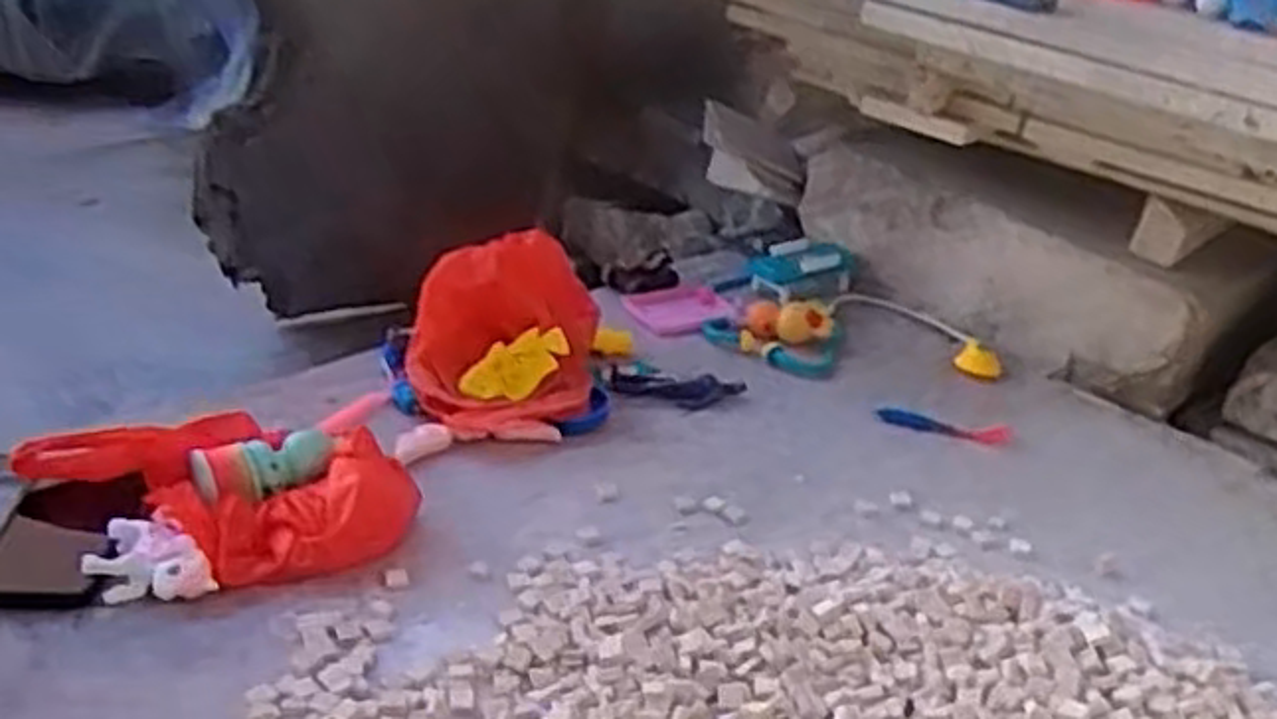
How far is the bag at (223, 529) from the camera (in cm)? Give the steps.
Edge pixels: (19, 477), (376, 439)
Actual span ≈ 24.7 cm
Span in pixels = √((376 − 19)² + (477 − 439)²) = 359 px
Focal length ≈ 1250 px
Depth = focal length × actual span ÷ span in pixels = 1250 × 24.7 ÷ 359 = 86.0 cm
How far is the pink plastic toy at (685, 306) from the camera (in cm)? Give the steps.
Edge pixels: (633, 319), (727, 300)
Actual span ≈ 9.9 cm
Span in pixels = √((727 − 633)² + (319 − 300)²) = 96 px
Depth = focal length × actual span ÷ span in pixels = 1250 × 9.9 ÷ 96 = 128.9 cm
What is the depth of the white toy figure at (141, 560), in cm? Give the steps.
Edge pixels: (80, 570), (208, 560)
Actual span ≈ 8.5 cm
Span in pixels = √((208 − 80)² + (570 − 560)²) = 128 px
Depth = focal length × actual span ÷ span in pixels = 1250 × 8.5 ÷ 128 = 83.0 cm
